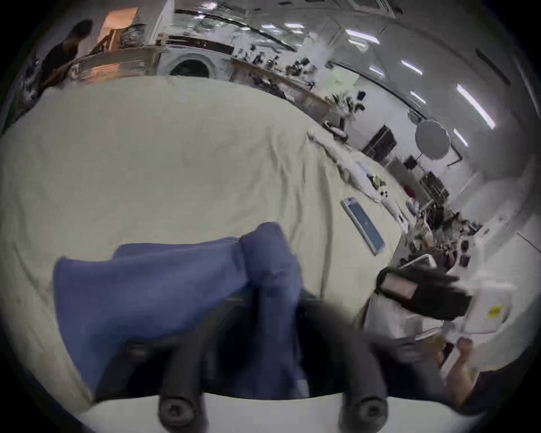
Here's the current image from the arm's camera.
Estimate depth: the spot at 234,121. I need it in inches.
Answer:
14.3 inches
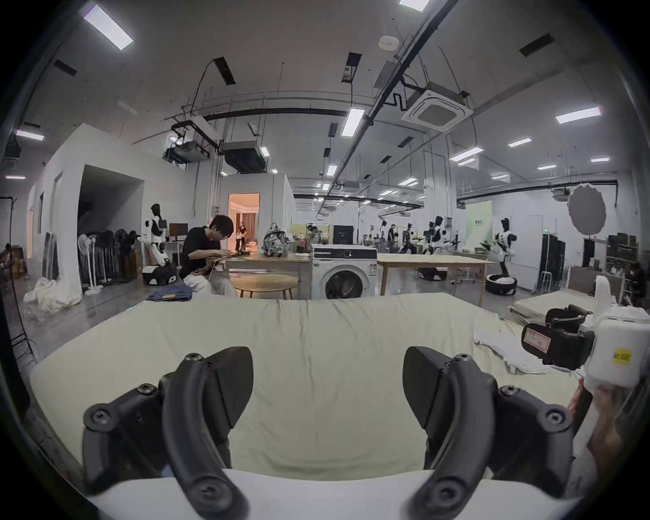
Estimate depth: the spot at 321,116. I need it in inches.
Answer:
224.2 inches
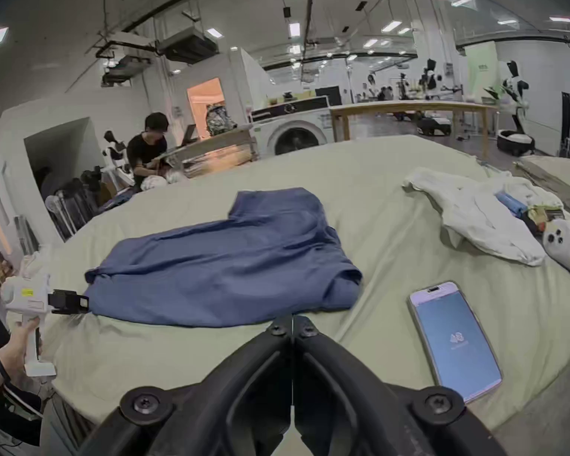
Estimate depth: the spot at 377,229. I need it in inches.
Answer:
13.9 inches
